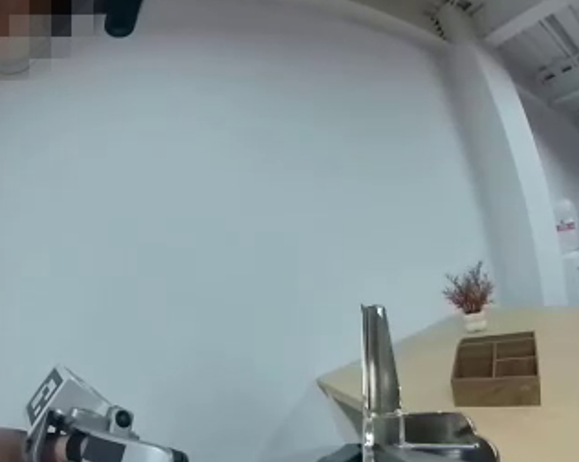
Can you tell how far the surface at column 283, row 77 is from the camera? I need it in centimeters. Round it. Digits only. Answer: 121
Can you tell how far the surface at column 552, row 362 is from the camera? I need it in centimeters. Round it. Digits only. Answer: 41
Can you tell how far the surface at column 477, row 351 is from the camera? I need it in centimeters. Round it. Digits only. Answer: 49
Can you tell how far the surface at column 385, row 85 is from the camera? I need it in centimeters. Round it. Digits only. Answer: 141
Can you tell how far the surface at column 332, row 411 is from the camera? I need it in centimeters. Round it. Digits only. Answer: 89
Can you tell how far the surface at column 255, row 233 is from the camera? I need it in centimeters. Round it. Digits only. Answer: 100
